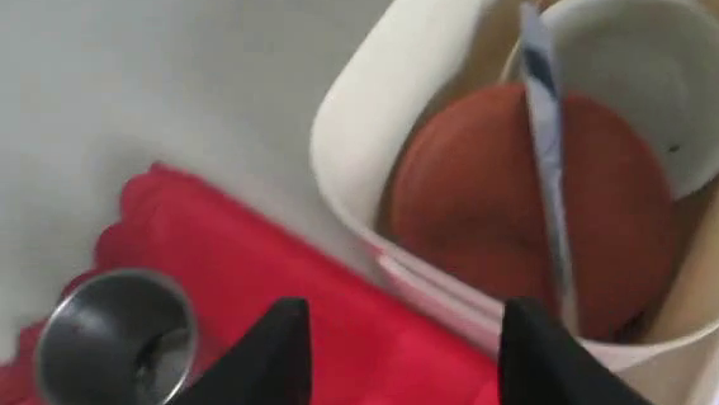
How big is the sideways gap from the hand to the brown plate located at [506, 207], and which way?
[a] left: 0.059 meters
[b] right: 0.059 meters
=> [b]
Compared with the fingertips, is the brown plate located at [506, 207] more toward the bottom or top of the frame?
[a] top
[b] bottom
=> [a]
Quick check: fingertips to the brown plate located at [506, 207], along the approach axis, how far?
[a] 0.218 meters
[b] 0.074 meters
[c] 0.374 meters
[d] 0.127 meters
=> [a]
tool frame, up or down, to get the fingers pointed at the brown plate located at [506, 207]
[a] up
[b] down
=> [b]
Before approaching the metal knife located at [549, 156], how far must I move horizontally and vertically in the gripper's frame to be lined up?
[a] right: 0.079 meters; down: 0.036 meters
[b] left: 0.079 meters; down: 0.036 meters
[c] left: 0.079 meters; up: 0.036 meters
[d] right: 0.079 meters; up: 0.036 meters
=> [a]
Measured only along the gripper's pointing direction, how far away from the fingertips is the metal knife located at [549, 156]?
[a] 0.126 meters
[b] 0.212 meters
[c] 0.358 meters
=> [b]
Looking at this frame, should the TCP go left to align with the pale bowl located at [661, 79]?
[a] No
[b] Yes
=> [a]
